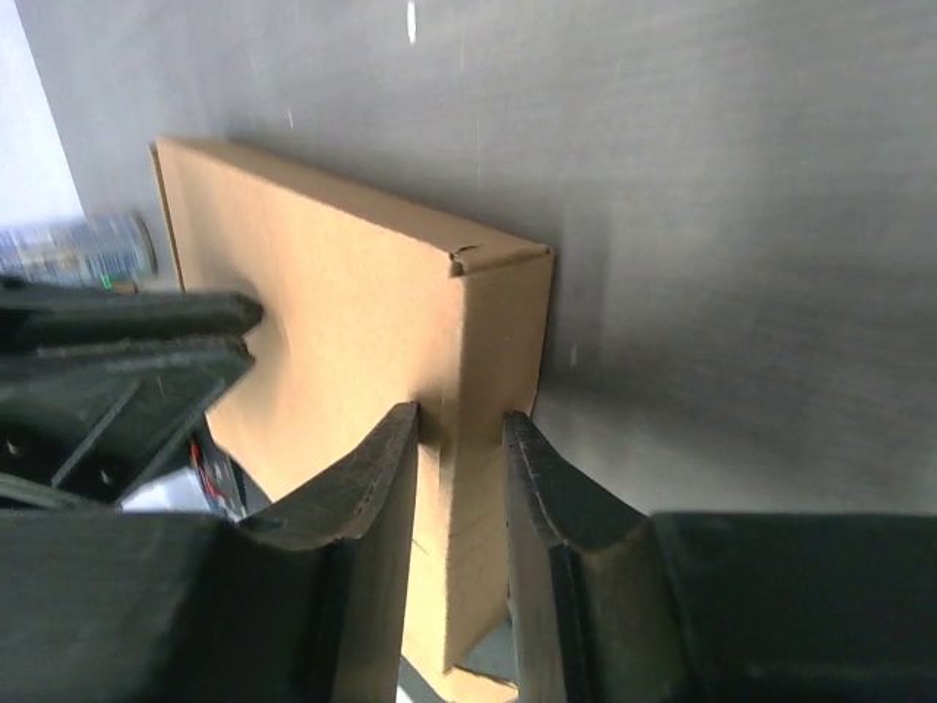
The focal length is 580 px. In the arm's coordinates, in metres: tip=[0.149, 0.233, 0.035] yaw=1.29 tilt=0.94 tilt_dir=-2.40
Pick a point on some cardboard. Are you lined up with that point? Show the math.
Cardboard: pixel (396, 300)
Spot straight below the gripper: (460, 420)
Error right in the image ~ -0.013 m
Error up in the image ~ 0.032 m
Image right, in the arm's axes = (cos(yaw), sin(yaw)) = (cos(1.29), sin(1.29)) = (0.277, 0.961)
Image up, in the arm's axes = (-sin(yaw), cos(yaw)) = (-0.961, 0.277)
Move = error right * image right + error up * image up = -0.013 * (0.277, 0.961) + 0.032 * (-0.961, 0.277) = (-0.034, -0.004) m
Target = tip + move = (0.149, 0.233) + (-0.034, -0.004) = (0.115, 0.229) m
Length of the move = sqrt((-0.034)**2 + (-0.004)**2) = 0.034 m
Lined up (within 0.02 m)? 0.034 >= 0.02, so no
